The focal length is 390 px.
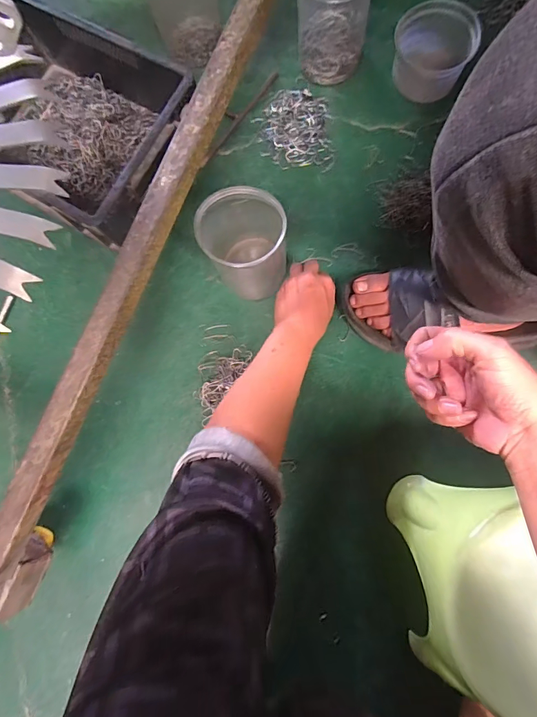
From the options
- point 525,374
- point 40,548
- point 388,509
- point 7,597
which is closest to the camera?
point 525,374

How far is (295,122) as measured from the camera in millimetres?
606

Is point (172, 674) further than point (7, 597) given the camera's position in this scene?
No

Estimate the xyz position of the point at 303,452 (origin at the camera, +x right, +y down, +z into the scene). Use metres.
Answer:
(0.048, 0.131, 0.548)

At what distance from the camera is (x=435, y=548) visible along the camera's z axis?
1.343ft

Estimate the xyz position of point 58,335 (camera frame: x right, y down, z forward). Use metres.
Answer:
(-0.336, -0.037, 0.627)

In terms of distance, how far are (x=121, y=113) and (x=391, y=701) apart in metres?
0.92

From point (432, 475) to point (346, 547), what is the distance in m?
0.15

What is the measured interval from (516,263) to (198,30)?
0.71 meters

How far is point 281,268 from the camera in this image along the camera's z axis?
536 mm

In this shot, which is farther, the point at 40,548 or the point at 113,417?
the point at 113,417

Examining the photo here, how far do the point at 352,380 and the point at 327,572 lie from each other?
0.26 m

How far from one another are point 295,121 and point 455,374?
493mm

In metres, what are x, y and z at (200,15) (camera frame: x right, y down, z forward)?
(-0.113, -0.570, 0.651)

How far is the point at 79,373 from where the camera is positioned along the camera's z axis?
408 mm

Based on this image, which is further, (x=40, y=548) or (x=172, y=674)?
(x=40, y=548)

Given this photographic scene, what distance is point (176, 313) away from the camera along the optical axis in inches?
23.59

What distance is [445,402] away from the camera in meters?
0.29

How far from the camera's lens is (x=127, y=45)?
544mm

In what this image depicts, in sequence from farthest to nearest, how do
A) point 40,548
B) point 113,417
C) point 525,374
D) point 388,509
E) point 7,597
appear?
point 113,417 > point 388,509 > point 40,548 > point 7,597 > point 525,374

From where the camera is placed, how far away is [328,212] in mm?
592

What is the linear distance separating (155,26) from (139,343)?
526 mm

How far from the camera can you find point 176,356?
23.23 inches
